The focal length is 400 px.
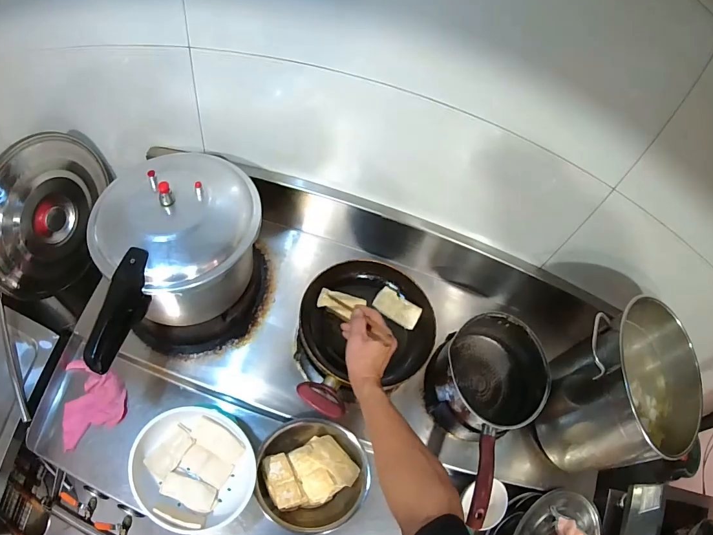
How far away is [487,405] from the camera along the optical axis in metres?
0.78

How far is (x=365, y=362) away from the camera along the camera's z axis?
0.60m

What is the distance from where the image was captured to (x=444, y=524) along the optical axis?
1.214 feet

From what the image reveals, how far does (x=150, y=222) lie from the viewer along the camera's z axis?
0.58 meters

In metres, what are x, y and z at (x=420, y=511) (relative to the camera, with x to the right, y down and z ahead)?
(0.088, 0.280, 0.401)

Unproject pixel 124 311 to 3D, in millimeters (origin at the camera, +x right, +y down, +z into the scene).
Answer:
(-337, 58, 508)

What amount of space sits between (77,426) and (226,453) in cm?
34.6

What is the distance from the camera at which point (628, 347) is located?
0.65 m

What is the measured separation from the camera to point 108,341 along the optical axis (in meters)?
0.48

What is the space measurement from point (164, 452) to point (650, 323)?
1013mm

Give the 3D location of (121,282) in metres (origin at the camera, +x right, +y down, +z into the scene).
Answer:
(-0.338, 0.014, 0.503)

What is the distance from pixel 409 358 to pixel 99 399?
25.02 inches

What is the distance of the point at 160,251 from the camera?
22.62 inches

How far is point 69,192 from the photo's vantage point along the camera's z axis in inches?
30.44

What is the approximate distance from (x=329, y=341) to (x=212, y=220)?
0.38m

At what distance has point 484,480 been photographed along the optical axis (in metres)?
0.58

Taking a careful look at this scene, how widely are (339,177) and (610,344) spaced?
63.4 centimetres
